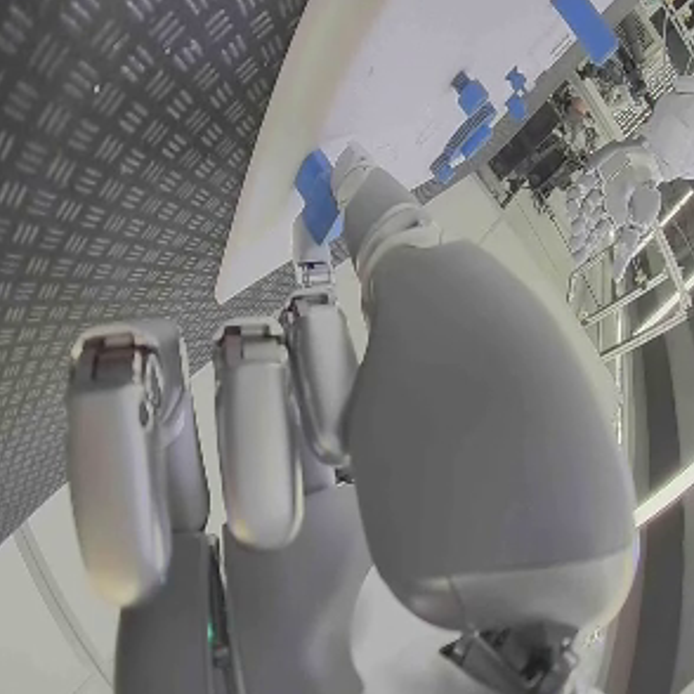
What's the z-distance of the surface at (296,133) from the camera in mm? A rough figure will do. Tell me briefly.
Around 99 millimetres.
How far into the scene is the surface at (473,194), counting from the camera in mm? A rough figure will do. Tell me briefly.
Estimated at 1253 millimetres.
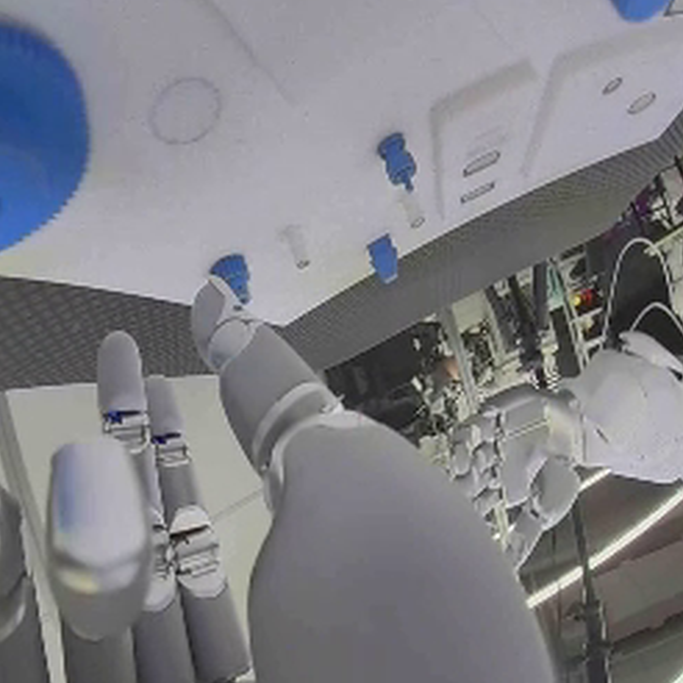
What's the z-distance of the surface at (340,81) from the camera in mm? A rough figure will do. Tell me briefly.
Around 134 millimetres.
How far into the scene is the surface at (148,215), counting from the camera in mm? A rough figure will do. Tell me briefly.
Estimated at 145 millimetres.
